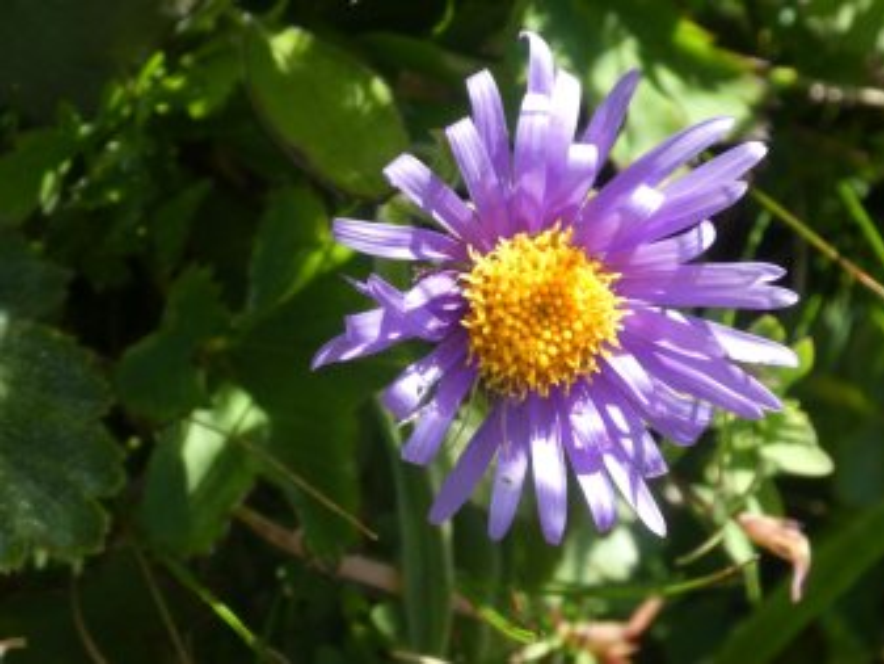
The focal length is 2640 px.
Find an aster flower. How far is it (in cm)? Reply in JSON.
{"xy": [565, 303], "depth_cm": 21.1}
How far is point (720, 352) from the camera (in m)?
0.212
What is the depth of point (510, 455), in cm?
21.0
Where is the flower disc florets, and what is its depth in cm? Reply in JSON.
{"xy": [539, 313], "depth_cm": 21.2}
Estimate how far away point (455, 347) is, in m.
0.210
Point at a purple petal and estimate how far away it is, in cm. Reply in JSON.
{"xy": [706, 337], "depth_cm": 21.2}
